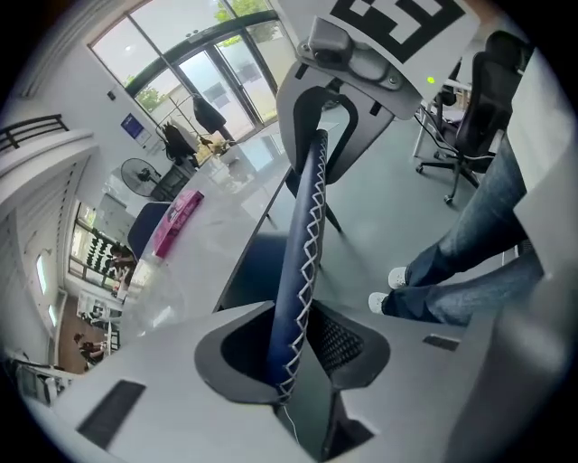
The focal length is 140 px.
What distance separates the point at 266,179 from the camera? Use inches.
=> 11.4 in
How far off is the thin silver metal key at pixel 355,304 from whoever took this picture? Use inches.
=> No thin silver metal key visible
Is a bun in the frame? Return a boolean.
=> False
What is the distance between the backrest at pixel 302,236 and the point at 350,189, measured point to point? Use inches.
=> 49.2 in
